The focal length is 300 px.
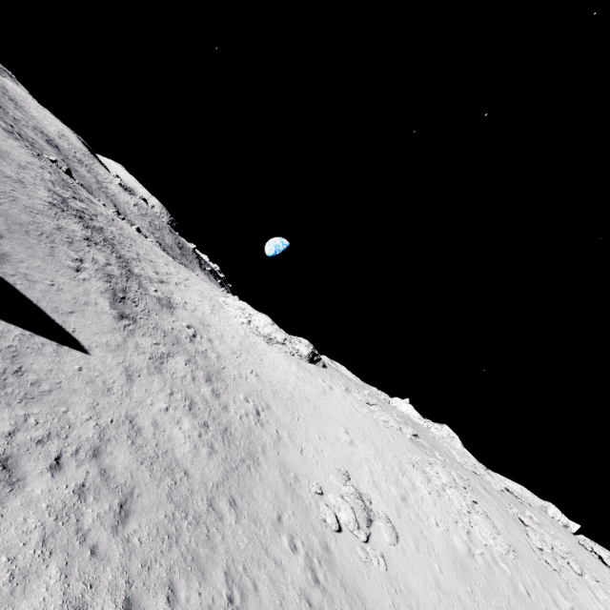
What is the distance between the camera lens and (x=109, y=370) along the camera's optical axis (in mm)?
12148

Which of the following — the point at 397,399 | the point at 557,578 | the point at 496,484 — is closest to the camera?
the point at 557,578

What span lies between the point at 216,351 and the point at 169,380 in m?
7.82

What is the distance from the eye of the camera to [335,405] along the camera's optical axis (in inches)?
1093

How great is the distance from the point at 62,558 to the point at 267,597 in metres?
5.62

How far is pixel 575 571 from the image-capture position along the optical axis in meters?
24.5

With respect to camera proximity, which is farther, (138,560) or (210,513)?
(210,513)

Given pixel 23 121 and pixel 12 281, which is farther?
pixel 23 121

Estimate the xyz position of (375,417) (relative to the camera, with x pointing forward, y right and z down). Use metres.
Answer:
(29.94, 6.88, 11.09)

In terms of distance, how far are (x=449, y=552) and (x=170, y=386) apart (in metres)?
18.2

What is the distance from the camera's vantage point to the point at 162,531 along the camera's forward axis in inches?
319

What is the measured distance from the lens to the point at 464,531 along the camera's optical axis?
19.6 metres

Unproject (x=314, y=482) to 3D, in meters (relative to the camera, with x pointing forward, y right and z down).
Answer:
(15.76, 0.47, 9.18)

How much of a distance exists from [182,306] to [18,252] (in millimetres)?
12944

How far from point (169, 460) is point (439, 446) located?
32.4m

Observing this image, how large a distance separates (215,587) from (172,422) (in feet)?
20.0

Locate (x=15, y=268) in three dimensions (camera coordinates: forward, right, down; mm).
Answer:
(12742, -12085, -1533)

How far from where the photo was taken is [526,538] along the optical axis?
80.7 ft

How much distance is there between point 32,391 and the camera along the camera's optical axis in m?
8.74

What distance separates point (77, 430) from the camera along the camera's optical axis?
29.0ft

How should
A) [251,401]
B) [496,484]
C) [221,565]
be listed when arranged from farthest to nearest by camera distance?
[496,484]
[251,401]
[221,565]

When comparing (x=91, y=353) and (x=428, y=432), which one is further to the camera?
(x=428, y=432)

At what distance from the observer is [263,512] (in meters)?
11.7
